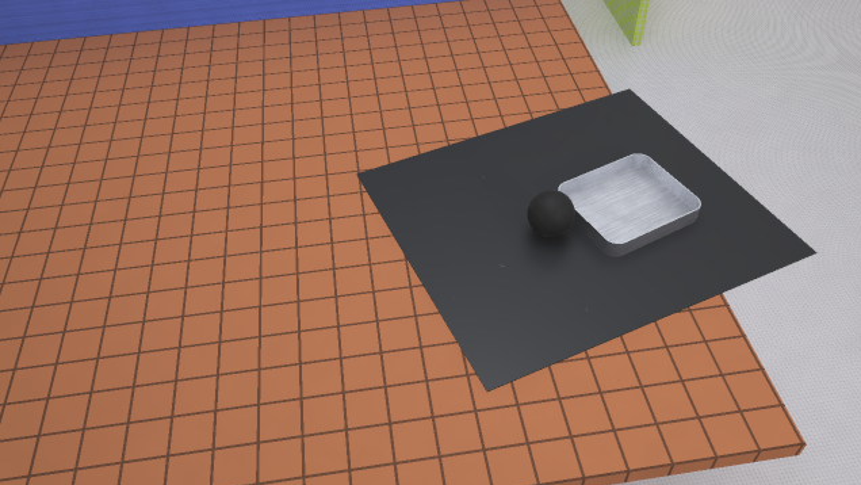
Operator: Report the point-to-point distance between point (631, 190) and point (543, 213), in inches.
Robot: About 7 inches
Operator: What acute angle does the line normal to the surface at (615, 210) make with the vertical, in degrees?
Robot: About 0 deg
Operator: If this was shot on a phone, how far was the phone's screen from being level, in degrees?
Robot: About 44 deg
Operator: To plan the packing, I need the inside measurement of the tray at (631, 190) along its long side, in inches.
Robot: About 6 inches
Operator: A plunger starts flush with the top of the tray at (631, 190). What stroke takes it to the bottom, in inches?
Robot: About 1 inch
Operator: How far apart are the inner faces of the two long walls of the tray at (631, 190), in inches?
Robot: About 5 inches
